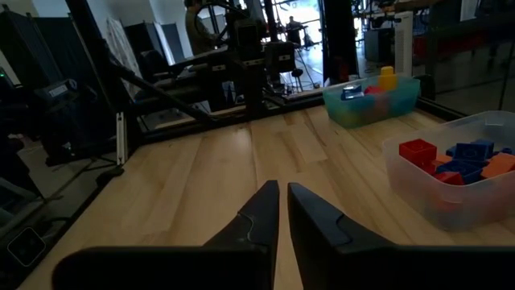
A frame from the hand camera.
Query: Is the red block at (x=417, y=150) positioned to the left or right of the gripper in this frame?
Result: right
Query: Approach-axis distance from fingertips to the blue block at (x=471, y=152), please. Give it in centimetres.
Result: around 20.4 centimetres
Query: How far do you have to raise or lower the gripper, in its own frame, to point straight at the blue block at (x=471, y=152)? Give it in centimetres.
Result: down by 6.4 centimetres
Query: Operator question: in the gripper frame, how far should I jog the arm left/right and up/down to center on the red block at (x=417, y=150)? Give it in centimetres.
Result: right by 20.0 centimetres and down by 7.2 centimetres
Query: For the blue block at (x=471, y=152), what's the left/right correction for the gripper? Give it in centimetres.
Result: right by 25.0 centimetres
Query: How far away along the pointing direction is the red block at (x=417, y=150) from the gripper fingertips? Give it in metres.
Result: around 0.231 metres
